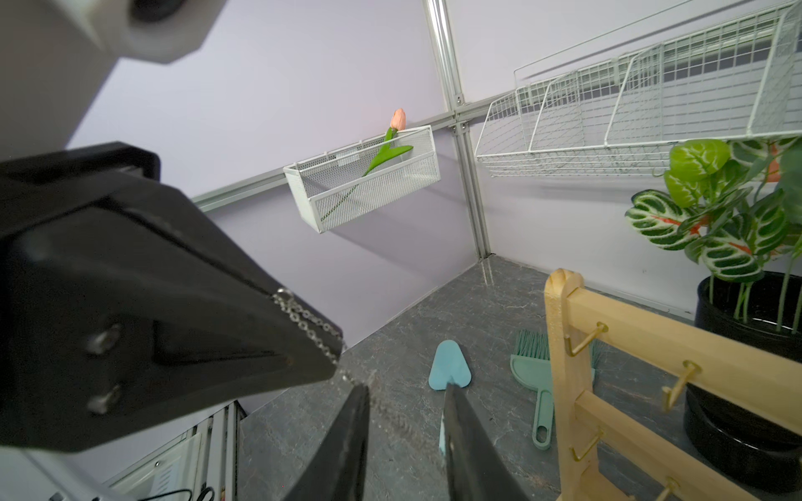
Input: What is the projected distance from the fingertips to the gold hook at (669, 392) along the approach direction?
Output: 1 inch
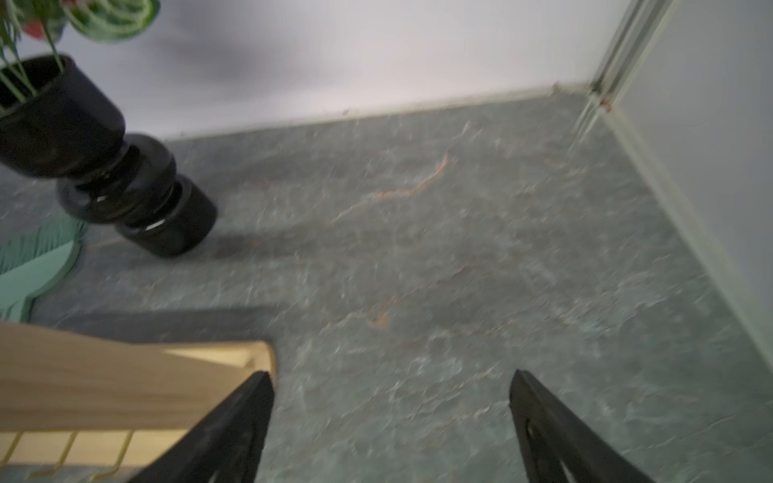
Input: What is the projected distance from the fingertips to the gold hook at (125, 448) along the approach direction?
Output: 2 inches
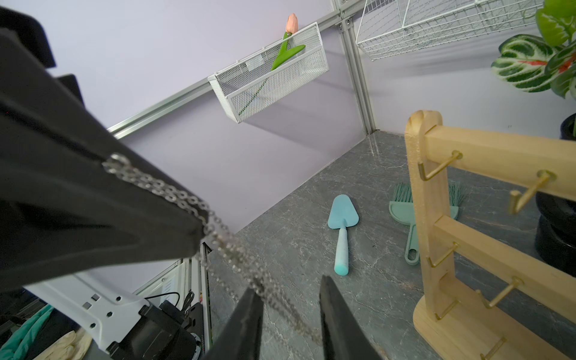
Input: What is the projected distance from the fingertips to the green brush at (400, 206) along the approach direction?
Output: 12 inches
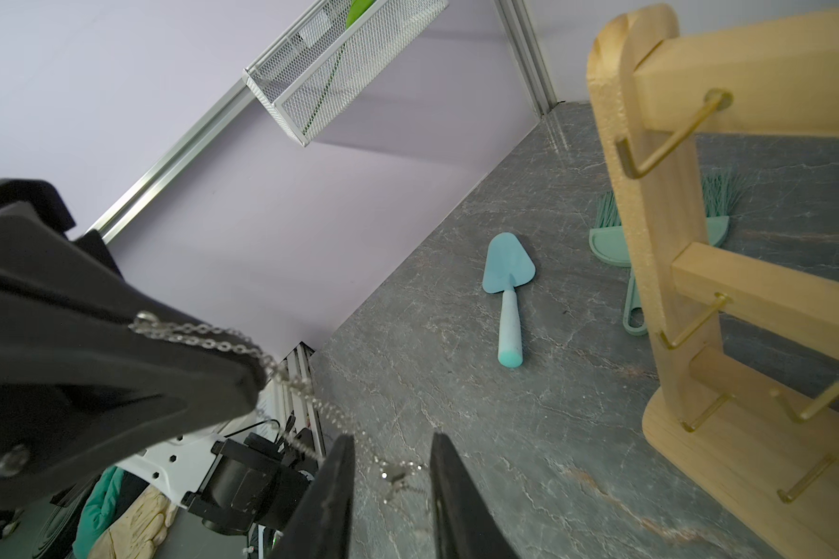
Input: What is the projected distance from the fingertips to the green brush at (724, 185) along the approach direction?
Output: 11 inches
